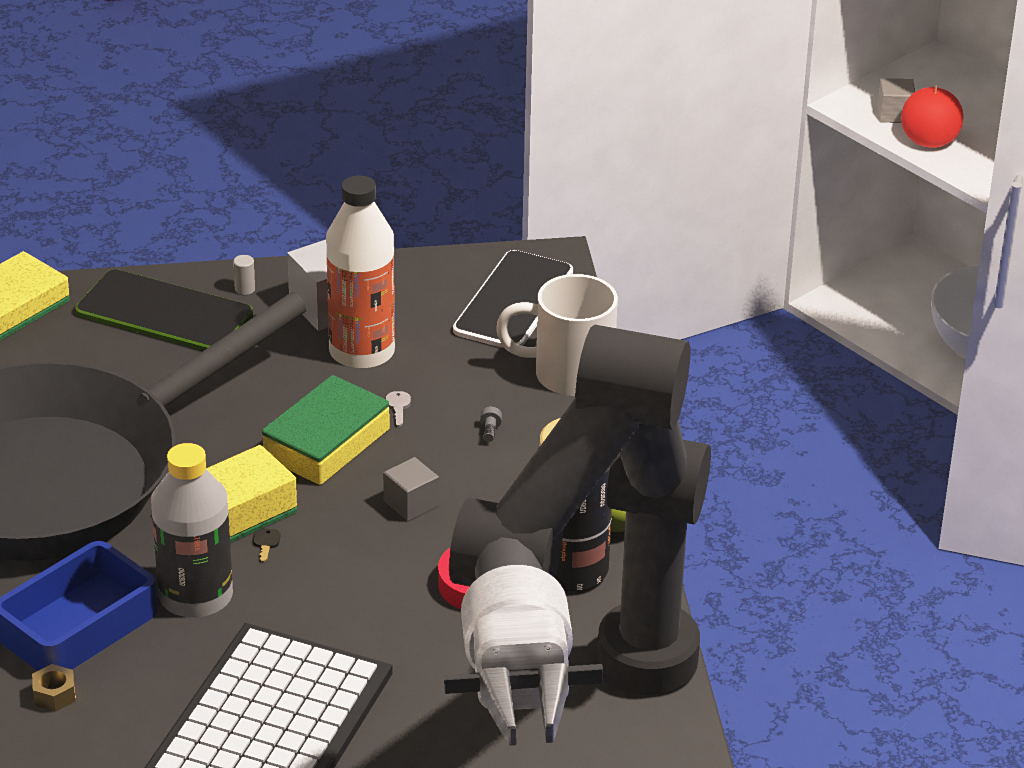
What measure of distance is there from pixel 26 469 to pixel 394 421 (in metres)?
0.326

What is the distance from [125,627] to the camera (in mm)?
2301

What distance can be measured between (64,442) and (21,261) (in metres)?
0.250

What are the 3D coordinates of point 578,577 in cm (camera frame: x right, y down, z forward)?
(5.5, 15.9, 234.1)

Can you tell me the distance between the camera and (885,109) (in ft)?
11.581

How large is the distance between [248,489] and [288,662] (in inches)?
7.59

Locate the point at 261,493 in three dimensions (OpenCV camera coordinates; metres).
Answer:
(-0.211, 0.092, 2.390)

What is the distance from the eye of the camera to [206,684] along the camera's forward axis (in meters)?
2.242

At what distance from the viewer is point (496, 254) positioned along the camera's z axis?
107.85 inches

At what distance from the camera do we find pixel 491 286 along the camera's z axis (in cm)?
268.3

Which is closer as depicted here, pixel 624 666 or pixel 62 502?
pixel 624 666

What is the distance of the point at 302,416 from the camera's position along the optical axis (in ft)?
8.150

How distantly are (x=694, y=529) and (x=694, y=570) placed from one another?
0.244ft

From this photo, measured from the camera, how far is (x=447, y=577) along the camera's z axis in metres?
2.340

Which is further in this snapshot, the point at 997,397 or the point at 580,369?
the point at 997,397

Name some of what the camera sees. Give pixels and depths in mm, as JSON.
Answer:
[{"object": "key", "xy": [266, 541], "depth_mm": 2396}, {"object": "phone", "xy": [506, 291], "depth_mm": 2678}]

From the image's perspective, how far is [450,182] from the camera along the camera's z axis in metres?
3.998

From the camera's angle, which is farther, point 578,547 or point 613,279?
point 613,279
